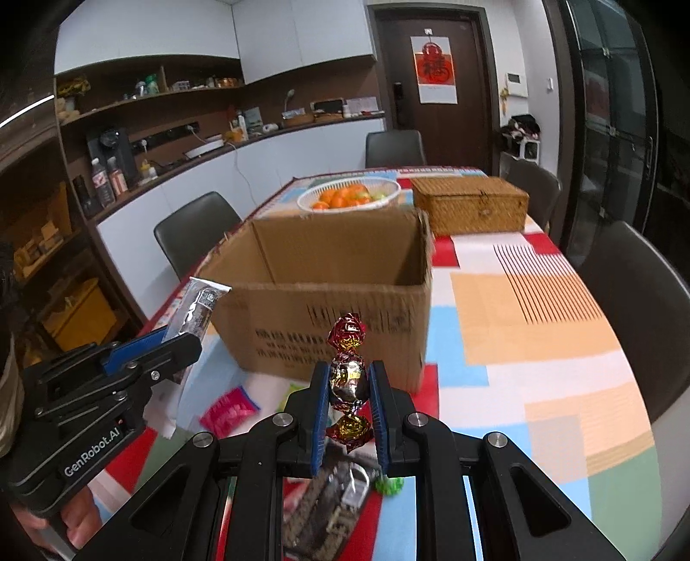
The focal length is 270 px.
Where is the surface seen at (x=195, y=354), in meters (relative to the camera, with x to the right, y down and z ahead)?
(-0.087, 0.032, 0.130)

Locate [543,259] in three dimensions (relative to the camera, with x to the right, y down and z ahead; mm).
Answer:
(389, -76, 425)

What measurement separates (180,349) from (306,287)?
0.10 meters

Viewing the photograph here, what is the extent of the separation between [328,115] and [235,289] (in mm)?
2065

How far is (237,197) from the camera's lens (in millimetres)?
1482

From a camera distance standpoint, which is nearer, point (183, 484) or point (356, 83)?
point (183, 484)

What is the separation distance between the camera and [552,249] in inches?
17.35

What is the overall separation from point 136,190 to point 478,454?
130.8 centimetres

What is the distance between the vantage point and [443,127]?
190.3cm

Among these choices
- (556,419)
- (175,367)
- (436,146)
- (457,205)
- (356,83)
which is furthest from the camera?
(436,146)

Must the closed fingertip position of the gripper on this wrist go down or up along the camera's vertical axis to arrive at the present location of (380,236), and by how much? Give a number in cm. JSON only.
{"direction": "up", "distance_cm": 11.0}

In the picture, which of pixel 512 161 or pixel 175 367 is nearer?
pixel 175 367

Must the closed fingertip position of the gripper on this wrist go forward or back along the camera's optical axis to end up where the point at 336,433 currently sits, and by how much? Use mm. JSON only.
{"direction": "back", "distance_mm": 28}

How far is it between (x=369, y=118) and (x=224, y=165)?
1.06m

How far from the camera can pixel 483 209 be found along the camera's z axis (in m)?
0.49

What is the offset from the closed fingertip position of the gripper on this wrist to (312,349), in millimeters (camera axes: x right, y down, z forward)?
(-36, 13, 122)

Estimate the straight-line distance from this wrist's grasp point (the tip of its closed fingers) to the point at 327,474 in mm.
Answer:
140

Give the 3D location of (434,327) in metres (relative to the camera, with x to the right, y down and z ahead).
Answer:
(0.115, 0.041, 0.347)

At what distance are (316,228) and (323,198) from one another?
1.333 ft

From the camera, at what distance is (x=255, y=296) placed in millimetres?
218

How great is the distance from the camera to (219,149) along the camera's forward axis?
127.7 centimetres

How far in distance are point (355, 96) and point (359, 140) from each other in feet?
1.53

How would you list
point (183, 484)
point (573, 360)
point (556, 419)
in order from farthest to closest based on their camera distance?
point (573, 360), point (556, 419), point (183, 484)

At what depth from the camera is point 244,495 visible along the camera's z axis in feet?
0.14

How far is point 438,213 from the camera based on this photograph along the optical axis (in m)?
0.50

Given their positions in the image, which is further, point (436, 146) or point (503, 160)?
point (436, 146)

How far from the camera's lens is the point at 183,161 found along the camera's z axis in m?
1.25
